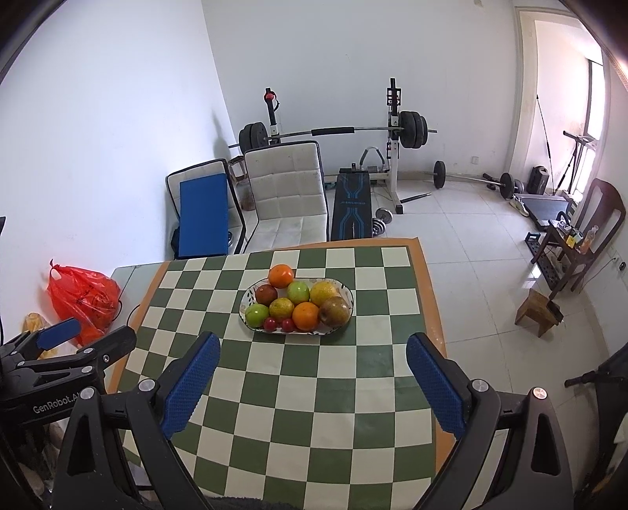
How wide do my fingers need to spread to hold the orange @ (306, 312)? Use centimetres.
approx. 5.7 centimetres
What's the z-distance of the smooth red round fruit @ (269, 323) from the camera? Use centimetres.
approx. 52.6 centimetres
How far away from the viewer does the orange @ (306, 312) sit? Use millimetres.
approx. 519 millimetres
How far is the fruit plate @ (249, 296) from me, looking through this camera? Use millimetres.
approx. 614 millimetres
